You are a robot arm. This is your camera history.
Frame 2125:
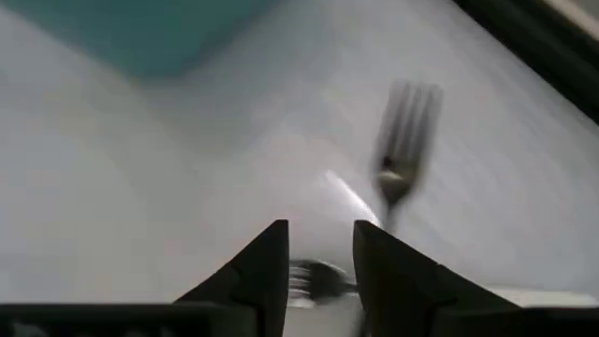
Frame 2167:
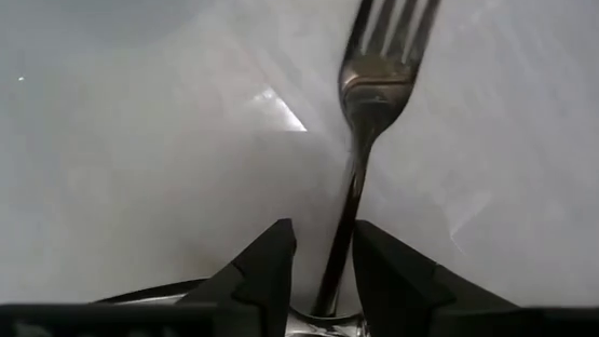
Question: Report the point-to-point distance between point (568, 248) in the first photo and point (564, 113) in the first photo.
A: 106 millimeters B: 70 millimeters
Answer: B

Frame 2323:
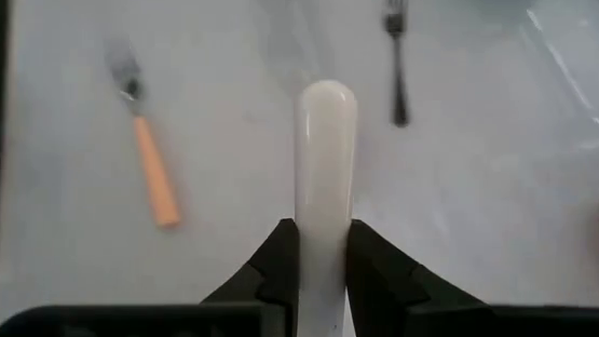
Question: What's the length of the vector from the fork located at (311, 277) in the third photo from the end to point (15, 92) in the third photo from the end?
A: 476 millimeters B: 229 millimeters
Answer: B

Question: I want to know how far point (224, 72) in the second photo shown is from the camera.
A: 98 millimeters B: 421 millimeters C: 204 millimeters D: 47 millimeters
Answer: A

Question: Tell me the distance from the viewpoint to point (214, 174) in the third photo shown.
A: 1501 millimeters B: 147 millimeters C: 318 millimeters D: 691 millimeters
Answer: C

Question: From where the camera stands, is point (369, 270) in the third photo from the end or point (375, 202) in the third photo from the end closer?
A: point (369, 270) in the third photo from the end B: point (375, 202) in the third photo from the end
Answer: A

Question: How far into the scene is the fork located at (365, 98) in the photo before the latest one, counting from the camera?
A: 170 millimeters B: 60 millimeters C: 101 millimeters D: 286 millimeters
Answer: C

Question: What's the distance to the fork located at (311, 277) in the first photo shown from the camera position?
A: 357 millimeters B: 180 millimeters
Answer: B

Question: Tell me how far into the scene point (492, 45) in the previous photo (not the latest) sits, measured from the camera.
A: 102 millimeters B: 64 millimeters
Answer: A

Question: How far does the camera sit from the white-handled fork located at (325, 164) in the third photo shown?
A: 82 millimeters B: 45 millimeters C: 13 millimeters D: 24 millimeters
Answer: A

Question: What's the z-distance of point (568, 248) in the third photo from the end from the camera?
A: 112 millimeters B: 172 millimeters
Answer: B

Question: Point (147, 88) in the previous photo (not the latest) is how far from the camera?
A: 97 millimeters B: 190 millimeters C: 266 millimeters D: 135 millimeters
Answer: A

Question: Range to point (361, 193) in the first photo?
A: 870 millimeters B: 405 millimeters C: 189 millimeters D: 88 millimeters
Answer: C

